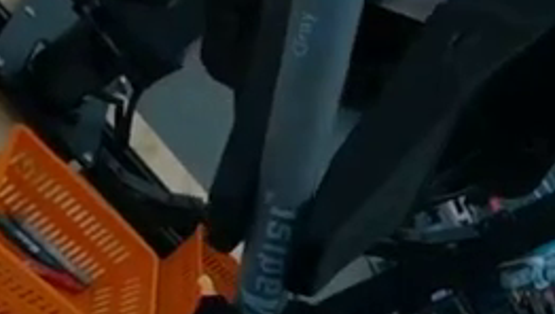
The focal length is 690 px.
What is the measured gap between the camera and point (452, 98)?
11.4 cm

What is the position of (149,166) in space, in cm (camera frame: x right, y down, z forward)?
(-13.9, 1.1, 72.8)

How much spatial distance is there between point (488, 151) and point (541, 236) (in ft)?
1.839

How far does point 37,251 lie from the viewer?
47.3cm

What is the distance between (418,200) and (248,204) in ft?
0.115

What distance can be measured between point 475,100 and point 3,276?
34.3cm

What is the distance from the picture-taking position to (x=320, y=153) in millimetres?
94

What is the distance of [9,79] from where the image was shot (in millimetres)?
538

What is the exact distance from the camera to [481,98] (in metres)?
0.119

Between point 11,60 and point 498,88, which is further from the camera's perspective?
point 11,60

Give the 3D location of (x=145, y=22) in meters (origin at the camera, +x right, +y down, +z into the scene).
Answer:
(-0.108, -0.108, 0.555)

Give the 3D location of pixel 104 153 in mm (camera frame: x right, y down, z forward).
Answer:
(-157, -3, 608)

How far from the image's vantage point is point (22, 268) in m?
0.387

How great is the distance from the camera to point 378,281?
2.324ft

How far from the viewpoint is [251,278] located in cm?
9.6

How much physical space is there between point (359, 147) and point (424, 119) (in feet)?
0.041

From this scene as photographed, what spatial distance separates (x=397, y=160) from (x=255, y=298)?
0.097ft

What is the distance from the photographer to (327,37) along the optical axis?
0.087 m

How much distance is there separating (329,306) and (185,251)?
0.180 meters
